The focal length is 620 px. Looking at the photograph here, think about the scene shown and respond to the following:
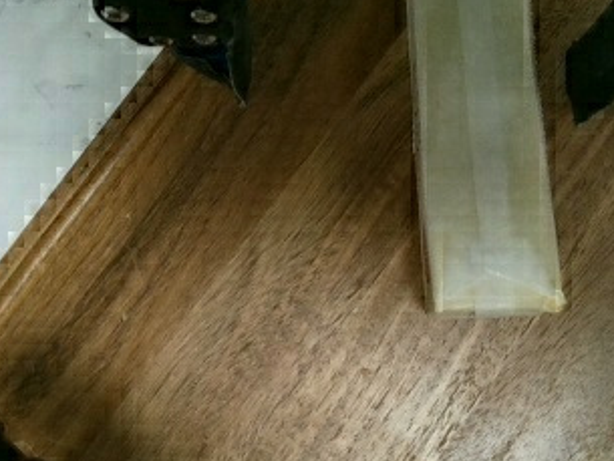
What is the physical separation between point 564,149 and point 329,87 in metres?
0.076

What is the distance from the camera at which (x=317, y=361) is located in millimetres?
193

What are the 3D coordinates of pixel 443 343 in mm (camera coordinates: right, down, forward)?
(41, 34, 188)

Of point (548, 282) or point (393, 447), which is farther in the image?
point (393, 447)

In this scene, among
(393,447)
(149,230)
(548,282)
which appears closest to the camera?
(548,282)

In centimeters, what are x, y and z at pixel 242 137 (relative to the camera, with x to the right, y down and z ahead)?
(-2.2, -3.1, 20.9)

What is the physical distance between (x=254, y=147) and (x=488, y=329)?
0.307ft

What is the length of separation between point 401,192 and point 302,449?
0.279 ft

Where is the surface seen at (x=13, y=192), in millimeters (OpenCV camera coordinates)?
(-111, -14, 232)

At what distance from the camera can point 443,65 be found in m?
0.179

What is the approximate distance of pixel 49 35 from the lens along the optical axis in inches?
9.49

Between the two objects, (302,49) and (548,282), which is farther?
(302,49)

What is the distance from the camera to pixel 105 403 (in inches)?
7.90

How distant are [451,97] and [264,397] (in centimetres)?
10.6

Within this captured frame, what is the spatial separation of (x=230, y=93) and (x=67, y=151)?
69 mm

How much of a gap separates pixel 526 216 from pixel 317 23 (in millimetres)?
97

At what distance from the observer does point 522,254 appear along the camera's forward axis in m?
0.166

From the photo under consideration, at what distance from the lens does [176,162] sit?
0.694ft

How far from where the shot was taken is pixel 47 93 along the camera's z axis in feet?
0.776

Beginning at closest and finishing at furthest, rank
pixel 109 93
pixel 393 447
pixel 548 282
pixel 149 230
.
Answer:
pixel 548 282 → pixel 393 447 → pixel 149 230 → pixel 109 93

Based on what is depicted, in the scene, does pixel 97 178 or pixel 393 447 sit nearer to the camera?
pixel 393 447

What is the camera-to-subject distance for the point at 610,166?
0.624 feet

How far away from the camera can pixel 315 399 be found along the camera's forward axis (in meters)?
0.191
